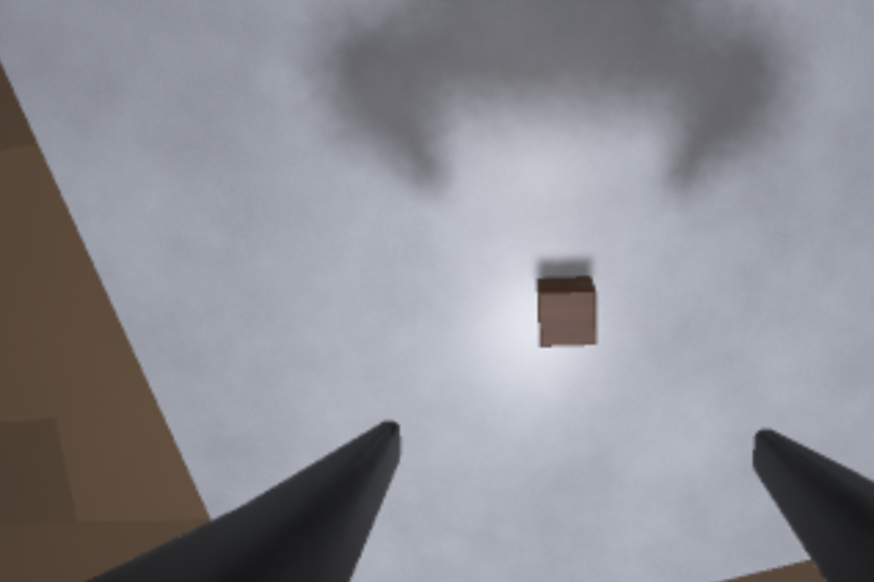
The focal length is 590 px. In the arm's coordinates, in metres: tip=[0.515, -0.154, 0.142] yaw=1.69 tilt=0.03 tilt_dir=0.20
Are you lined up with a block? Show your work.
Block: at (566, 313)
Spot straight below the gripper: (557, 313)
Error right in the picture ≈ 0.003 m
Error up in the picture ≈ 0.001 m
Picture right, in the arm's axes = (cos(yaw), sin(yaw)) = (cos(1.69), sin(1.69)) = (-0.119, 0.993)
Picture up, in the arm's axes = (-sin(yaw), cos(yaw)) = (-0.993, -0.119)
Move = error right × picture right + error up × picture up = 0.003 × (-0.119, 0.993) + 0.001 × (-0.993, -0.119) = (-0.001, 0.003) m
New position = tip + move = (0.515, -0.154) + (-0.001, 0.003) = (0.514, -0.151) m
Distance to move = √((-0.001)² + 0.003²) = 0.003 m
Lined up (within 0.02 m)? 0.003 < 0.02, so yes
